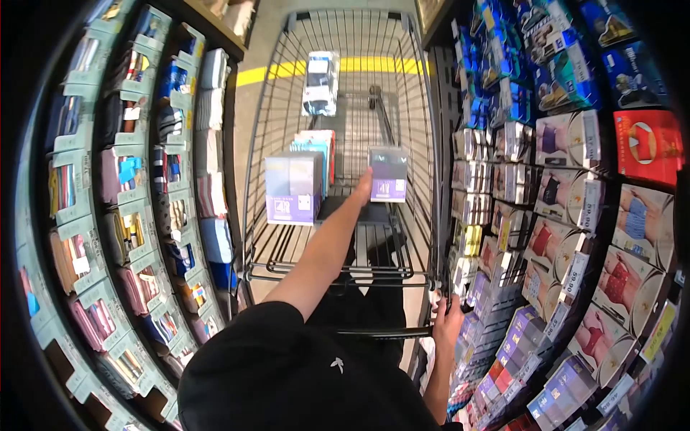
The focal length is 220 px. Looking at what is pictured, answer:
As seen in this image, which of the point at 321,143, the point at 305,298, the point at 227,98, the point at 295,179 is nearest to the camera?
the point at 305,298

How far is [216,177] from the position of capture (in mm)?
1034

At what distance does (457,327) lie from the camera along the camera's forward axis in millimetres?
379

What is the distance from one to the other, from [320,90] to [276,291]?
0.689 m

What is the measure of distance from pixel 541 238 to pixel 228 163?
4.874 feet

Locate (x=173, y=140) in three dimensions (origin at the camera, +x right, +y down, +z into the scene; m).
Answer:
(-0.790, -0.349, 0.684)

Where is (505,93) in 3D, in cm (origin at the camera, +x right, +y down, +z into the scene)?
(46.9, -38.7, 47.4)

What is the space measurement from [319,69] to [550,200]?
838mm

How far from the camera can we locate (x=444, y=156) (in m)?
1.092

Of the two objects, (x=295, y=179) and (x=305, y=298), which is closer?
(x=305, y=298)

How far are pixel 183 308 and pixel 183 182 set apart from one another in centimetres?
59.0

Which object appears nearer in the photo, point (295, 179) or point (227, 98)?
point (295, 179)

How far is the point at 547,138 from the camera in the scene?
38.5 cm

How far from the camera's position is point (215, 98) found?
0.931 meters

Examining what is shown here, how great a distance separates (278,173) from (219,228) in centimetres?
89.0

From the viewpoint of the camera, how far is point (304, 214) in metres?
0.493

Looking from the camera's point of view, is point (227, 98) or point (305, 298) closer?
point (305, 298)

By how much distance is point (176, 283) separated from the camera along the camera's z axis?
0.735 meters

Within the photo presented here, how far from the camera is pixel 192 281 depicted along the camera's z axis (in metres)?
0.831

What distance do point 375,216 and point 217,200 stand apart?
0.922m

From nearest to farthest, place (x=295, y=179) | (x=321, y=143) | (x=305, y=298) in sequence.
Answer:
(x=305, y=298) < (x=295, y=179) < (x=321, y=143)

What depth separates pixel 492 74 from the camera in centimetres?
57.5

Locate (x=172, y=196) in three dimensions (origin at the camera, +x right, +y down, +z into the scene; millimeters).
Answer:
(-784, -101, 719)
